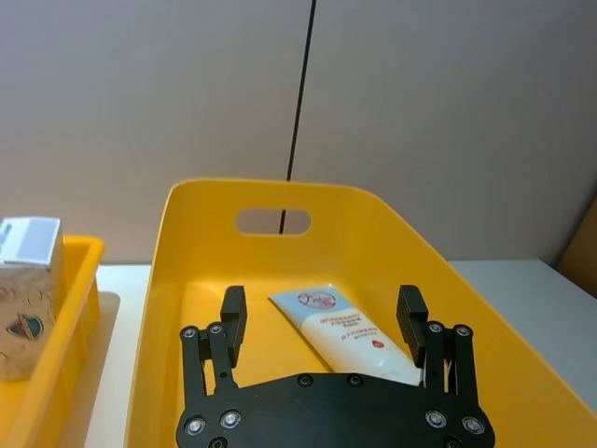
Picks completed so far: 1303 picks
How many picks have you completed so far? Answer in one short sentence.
I have completed 1303 picks so far.

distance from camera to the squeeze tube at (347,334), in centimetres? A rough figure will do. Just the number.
30

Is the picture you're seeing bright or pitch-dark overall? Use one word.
Bright

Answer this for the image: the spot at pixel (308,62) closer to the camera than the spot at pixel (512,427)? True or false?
False.

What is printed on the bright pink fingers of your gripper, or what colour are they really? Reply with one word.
Black

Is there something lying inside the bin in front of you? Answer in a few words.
Yes, there is.

